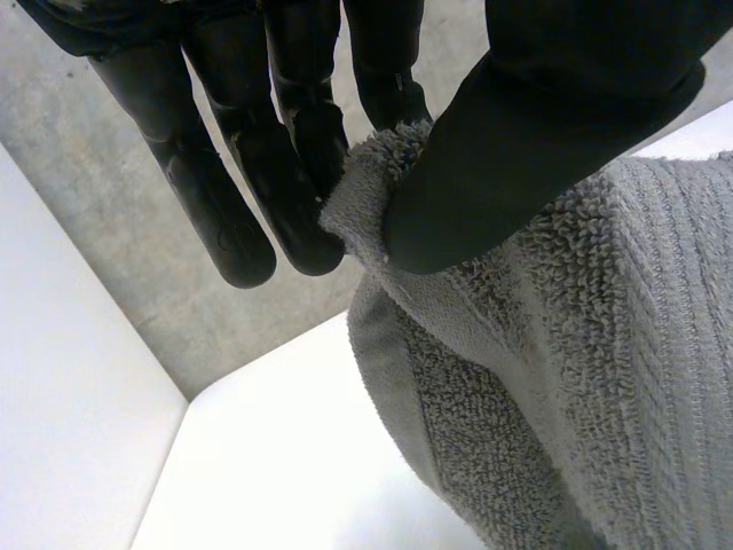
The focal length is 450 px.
1. Looking at this photo, what's the depth of the surface at column 195, row 427? A rough figure will do.
0.59 m
2. I'd like the distance from the camera to the surface at column 118, row 110. A rough figure will do.
0.60 m
3. The surface at column 231, row 418 and the surface at column 118, row 110: distance? A rough figure will do.
0.44 m
4. What's the z-distance of the surface at column 365, row 450 from the camera? A rough figure will do.
0.38 m
5. Distance of the surface at column 151, row 220 from the lens? A rough figure will do.
0.64 m
6. which is nearer, the surface at column 179, row 328 or the surface at column 211, row 457
the surface at column 211, row 457
7. How far from the camera would you say the surface at column 231, row 418 is? A rough figure will do.
0.56 m
